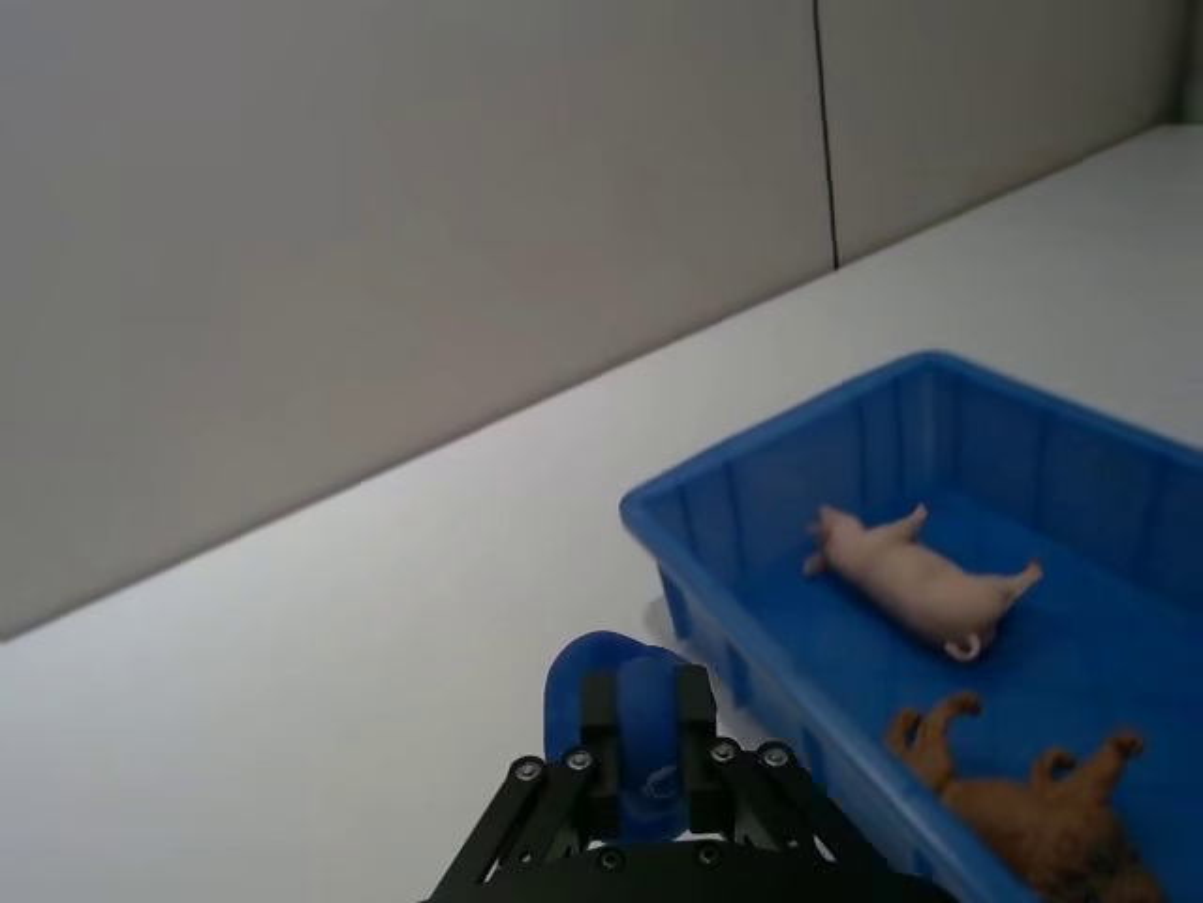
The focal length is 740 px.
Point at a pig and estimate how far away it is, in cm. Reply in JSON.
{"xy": [950, 606], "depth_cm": 26.8}
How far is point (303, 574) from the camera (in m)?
0.421
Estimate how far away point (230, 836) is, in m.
0.285
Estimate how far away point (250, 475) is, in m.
0.463
